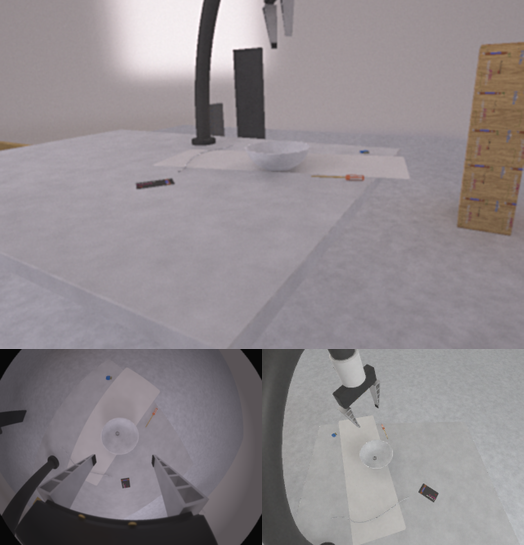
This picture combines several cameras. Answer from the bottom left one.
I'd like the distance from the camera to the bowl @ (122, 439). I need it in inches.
about 18.1in
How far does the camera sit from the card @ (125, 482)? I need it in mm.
about 557mm
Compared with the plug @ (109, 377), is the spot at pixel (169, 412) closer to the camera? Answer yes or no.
no
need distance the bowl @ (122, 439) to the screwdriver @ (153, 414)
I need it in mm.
about 202mm
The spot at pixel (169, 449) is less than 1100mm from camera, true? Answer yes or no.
yes
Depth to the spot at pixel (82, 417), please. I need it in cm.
about 39.1cm
